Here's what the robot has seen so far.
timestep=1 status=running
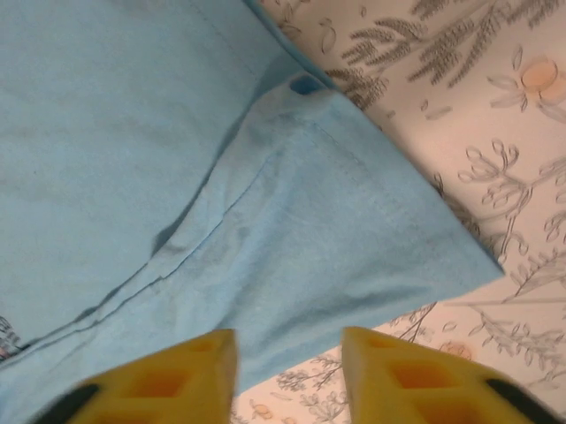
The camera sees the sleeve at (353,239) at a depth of 6.3 in.
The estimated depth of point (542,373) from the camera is 6.5 in.
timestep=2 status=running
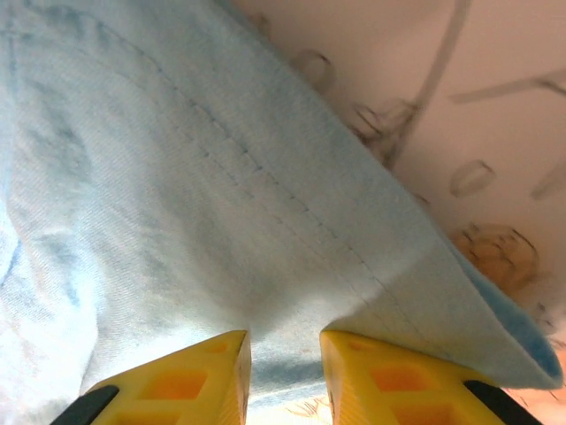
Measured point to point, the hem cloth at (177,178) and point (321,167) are 1.1 in apart.
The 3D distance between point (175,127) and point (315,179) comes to 1.1 in.
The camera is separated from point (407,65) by 1.9 in.
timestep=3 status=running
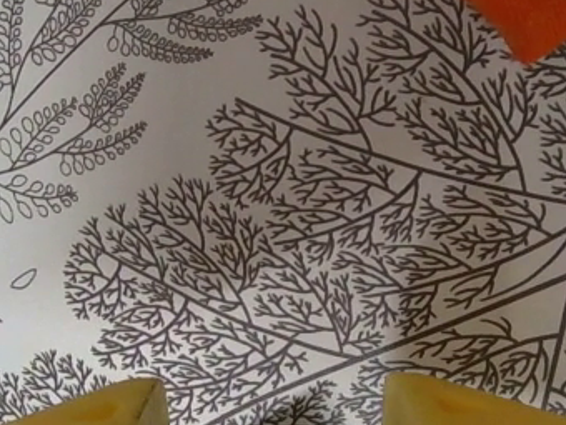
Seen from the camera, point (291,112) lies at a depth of 3.8 in.
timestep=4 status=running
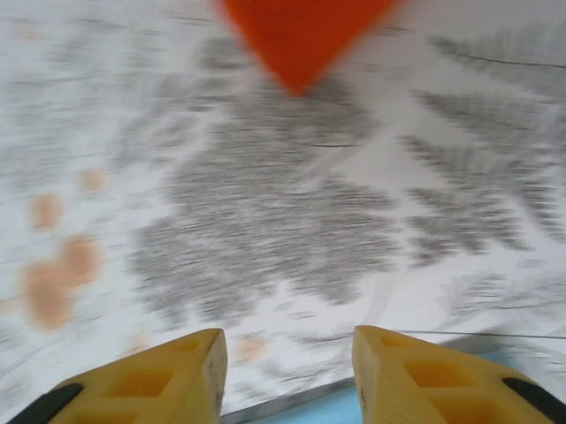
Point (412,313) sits 5.7 in from the camera.
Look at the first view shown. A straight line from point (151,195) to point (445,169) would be 5.6 in long.
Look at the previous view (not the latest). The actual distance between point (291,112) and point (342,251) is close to 0.9 in.
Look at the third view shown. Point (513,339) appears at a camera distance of 3.9 in.
